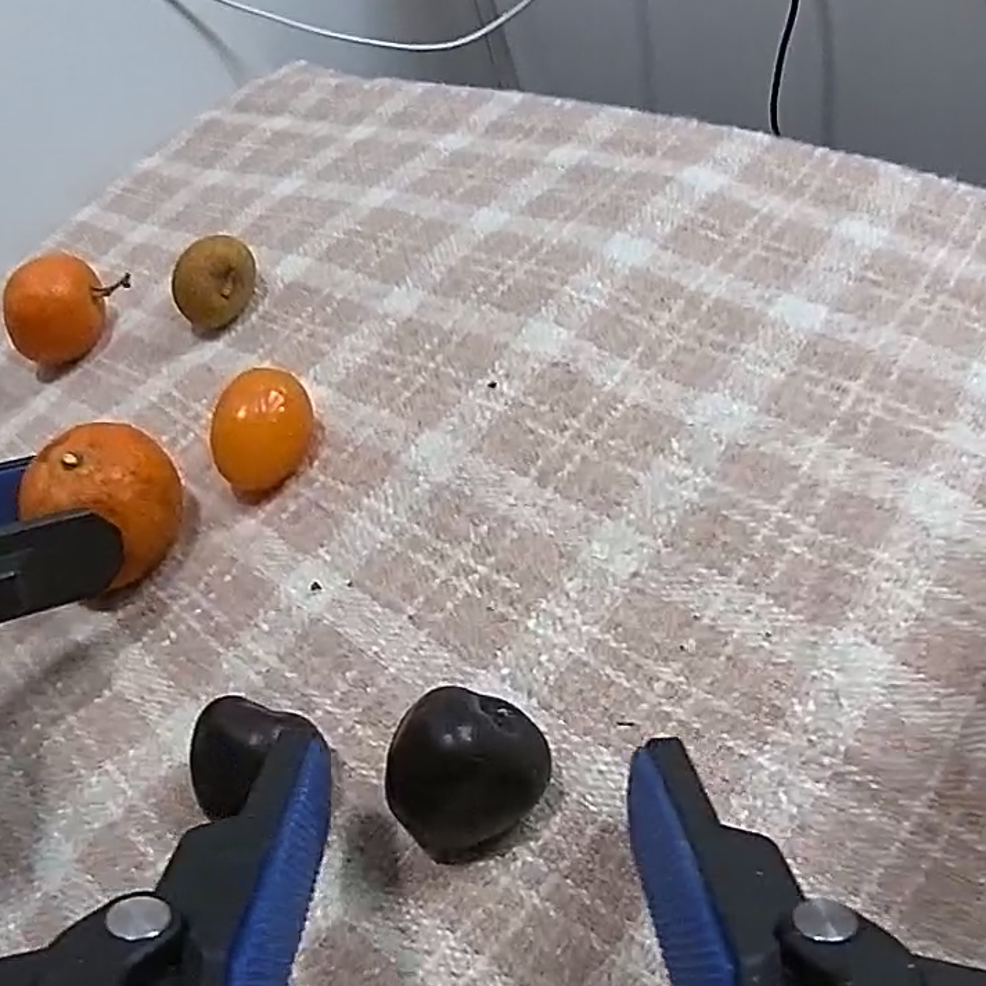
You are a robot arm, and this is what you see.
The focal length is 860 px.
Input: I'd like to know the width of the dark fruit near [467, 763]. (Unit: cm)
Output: 2.5 centimetres
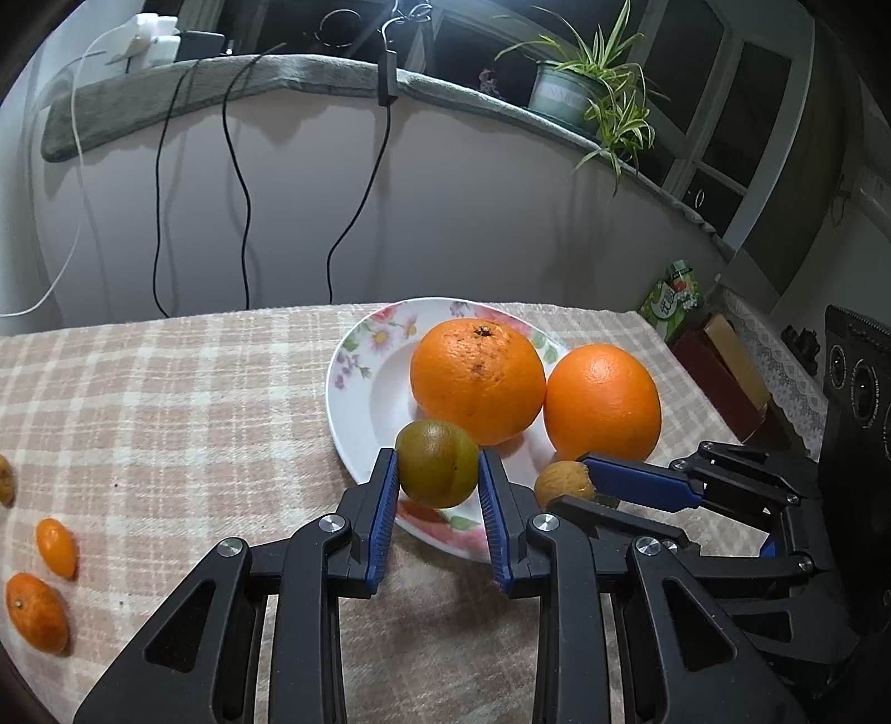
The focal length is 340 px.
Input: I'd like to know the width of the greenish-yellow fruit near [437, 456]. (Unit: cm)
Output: 2.7 centimetres
